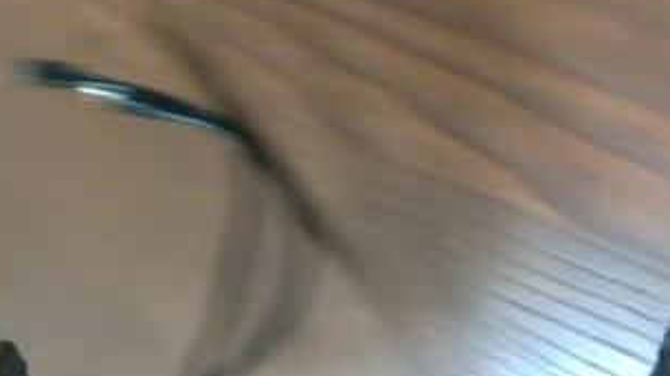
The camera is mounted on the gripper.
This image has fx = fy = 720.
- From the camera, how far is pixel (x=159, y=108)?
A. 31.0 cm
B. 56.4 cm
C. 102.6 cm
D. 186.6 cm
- A. 31.0 cm
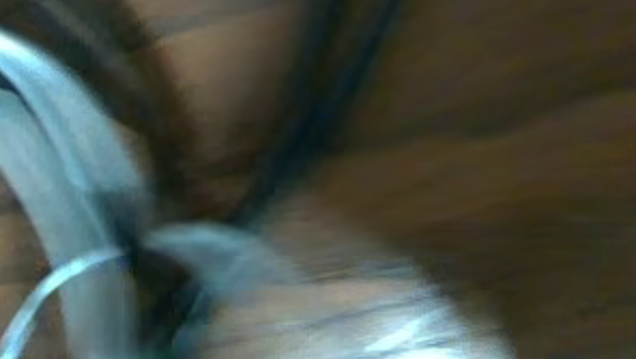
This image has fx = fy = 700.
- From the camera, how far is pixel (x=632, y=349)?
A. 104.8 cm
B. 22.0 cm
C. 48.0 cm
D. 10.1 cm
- D. 10.1 cm
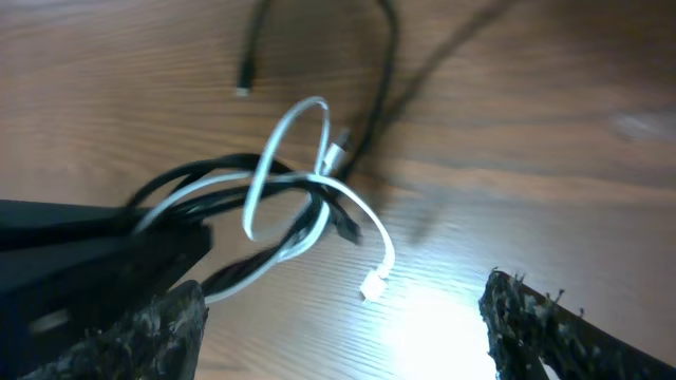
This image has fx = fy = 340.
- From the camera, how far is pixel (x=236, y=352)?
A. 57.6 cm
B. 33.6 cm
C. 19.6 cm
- B. 33.6 cm
